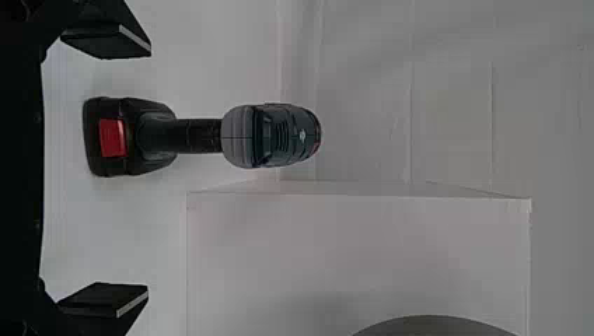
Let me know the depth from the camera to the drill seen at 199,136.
23.1 centimetres
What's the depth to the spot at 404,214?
34.8 centimetres
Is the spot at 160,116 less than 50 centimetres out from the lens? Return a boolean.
True
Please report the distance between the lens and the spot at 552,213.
85.3 centimetres
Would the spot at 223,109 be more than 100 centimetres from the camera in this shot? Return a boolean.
False
